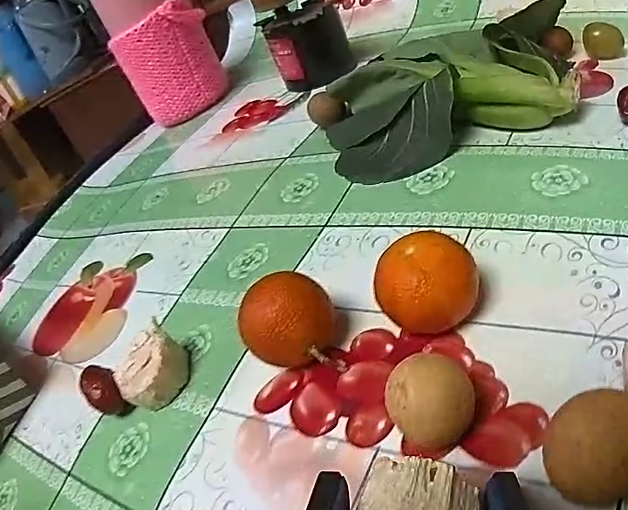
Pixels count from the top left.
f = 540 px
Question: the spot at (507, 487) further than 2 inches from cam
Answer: yep

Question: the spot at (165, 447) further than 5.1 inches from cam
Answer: yep

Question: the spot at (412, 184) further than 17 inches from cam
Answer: nope

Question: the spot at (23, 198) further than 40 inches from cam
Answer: yep

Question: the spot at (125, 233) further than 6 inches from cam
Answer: yep

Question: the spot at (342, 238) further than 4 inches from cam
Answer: yep

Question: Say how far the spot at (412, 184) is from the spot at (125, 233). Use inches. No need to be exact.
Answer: 7 inches

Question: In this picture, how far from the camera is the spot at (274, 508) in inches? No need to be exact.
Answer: 6 inches

